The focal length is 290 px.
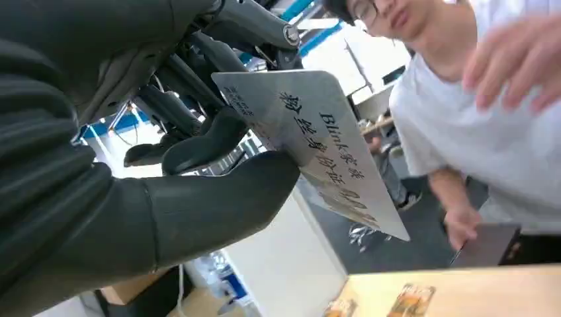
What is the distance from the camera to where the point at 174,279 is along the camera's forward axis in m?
0.79
